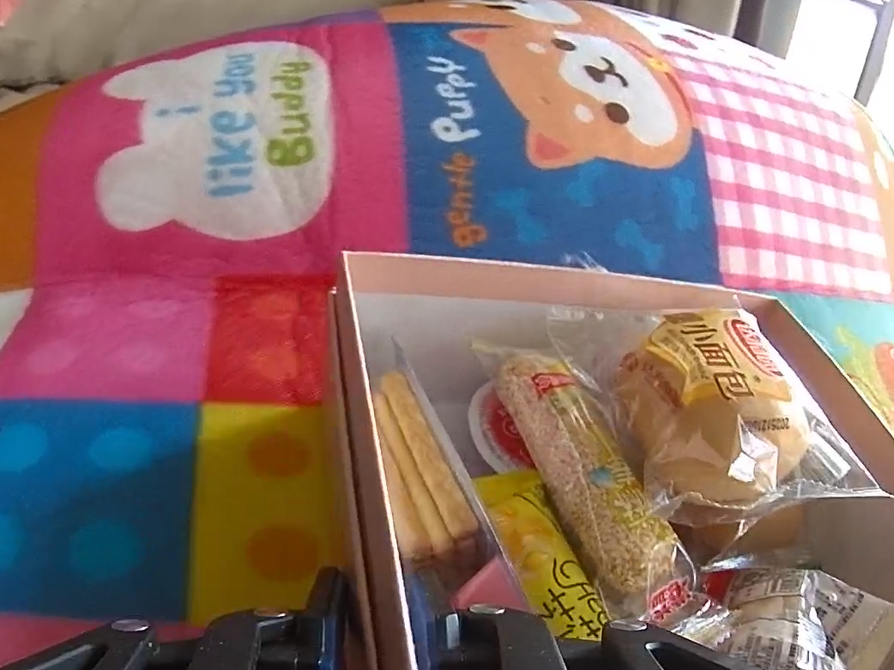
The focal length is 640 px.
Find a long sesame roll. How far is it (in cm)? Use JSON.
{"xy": [586, 486], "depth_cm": 17.2}
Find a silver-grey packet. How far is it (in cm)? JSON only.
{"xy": [792, 624], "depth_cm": 14.1}
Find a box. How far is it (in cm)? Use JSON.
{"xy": [363, 478], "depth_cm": 13.4}
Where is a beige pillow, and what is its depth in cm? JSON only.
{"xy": [114, 6], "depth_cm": 74.3}
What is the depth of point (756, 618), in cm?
14.6
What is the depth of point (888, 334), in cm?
37.0
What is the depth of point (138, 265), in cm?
31.2
